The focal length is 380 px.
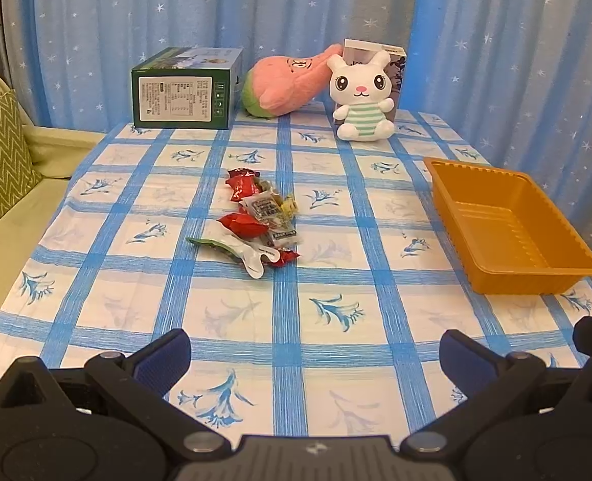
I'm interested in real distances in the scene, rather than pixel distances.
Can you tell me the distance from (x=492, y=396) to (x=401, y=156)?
703 mm

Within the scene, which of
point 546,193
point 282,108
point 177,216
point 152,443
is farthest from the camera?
point 546,193

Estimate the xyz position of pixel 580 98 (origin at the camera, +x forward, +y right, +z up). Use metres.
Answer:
(0.852, 0.846, 0.428)

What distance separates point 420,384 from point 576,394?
304 millimetres

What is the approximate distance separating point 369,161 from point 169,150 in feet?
1.219

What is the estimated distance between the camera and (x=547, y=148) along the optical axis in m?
0.975

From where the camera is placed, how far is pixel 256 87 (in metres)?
0.771

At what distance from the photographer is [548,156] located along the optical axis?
3.250 feet

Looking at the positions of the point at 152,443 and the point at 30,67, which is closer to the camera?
the point at 152,443

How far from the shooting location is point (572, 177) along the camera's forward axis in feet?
3.296

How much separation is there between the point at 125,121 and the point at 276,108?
0.340 meters

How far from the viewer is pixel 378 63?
2.332 ft

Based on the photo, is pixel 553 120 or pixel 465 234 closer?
pixel 465 234

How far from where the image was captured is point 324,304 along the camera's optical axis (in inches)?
16.34

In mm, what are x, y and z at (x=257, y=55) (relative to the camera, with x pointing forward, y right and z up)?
(1001, -115, 528)

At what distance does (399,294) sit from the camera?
43.8cm

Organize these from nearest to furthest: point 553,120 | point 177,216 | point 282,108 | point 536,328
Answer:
point 536,328 → point 177,216 → point 282,108 → point 553,120

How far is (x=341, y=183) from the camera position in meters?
0.627

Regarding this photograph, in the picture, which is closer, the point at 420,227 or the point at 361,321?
the point at 361,321

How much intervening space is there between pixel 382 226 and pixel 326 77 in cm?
41.2

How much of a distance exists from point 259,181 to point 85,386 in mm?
505

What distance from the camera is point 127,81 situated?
112.8 centimetres

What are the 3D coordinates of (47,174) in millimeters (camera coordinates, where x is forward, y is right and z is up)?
(1189, -925, 244)
